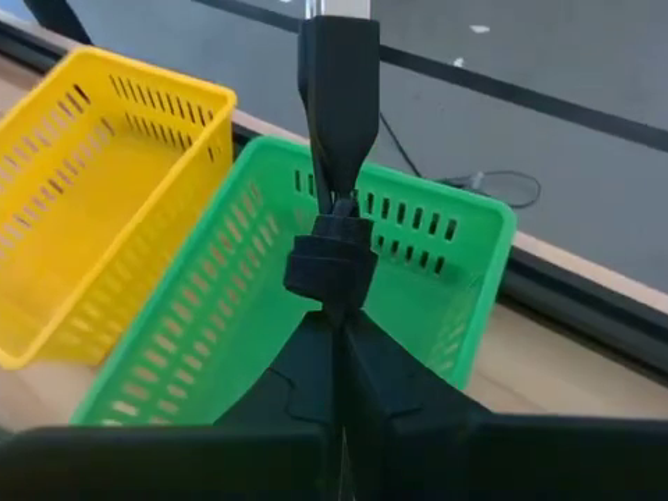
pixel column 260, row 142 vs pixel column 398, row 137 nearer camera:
Pixel column 260, row 142.
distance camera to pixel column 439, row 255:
20.2 cm.
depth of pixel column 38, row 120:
23.0 cm.
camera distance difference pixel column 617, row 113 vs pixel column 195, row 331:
113.3 cm.
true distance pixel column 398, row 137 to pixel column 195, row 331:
122.4 cm.
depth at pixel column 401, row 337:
20.7 cm.
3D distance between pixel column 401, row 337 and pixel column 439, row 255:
4.0 cm.
